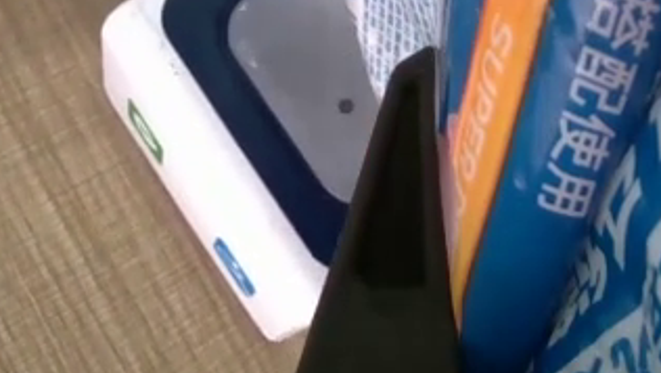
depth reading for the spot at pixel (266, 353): 20.4 centimeters
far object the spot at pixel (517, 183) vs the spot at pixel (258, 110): The spot at pixel (258, 110)
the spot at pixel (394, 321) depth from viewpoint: 8.7 centimeters
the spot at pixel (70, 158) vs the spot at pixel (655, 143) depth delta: 14.8 centimeters
